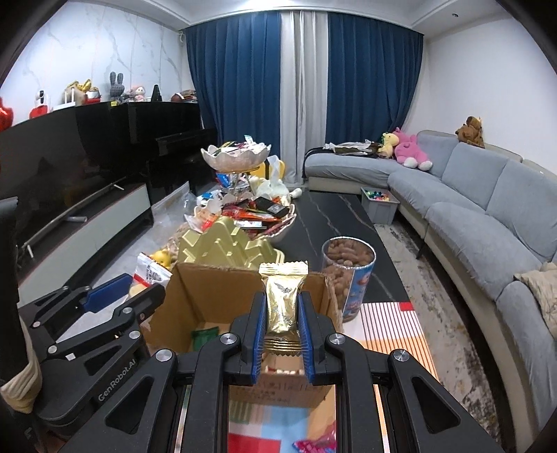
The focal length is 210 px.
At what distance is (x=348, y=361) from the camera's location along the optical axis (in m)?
0.064

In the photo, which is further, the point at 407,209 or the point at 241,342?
the point at 407,209

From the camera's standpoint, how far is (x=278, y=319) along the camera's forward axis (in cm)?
11.3

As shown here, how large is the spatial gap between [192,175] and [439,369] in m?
2.293

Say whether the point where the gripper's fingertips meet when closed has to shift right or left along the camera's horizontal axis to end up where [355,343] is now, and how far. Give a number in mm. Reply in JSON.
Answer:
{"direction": "right", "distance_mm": 28}

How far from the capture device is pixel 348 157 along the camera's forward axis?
179.9cm

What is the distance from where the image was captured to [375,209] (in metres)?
1.542

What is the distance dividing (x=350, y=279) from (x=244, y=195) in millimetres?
451

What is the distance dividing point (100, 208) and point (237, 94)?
1.938m

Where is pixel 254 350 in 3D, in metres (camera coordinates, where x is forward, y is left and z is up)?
(0.075, 0.010, -0.043)

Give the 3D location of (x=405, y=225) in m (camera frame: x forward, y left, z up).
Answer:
(1.583, -1.040, 0.122)

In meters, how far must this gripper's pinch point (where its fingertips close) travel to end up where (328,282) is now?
0.160

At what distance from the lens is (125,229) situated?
1261 mm

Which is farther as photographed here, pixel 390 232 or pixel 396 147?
pixel 396 147

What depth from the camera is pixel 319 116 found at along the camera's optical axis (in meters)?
2.223

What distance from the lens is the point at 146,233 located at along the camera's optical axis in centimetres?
152.5

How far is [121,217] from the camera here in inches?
47.12

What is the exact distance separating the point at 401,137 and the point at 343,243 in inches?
92.88

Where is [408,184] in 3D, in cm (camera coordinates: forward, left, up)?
(131.8, -91.2, 39.9)

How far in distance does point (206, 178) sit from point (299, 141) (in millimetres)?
1155

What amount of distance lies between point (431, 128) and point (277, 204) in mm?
2649

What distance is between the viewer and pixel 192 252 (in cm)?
35.2

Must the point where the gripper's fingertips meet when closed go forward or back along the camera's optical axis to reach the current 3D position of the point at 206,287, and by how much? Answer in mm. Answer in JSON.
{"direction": "forward", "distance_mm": 189}

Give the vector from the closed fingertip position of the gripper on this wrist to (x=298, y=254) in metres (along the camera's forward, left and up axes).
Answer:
(0.458, -0.044, -0.005)

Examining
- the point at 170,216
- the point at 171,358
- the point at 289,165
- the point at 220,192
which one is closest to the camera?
the point at 171,358

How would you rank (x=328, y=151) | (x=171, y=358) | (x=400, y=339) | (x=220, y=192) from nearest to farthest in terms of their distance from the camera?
(x=171, y=358), (x=400, y=339), (x=220, y=192), (x=328, y=151)

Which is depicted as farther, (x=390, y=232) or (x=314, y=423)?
(x=390, y=232)
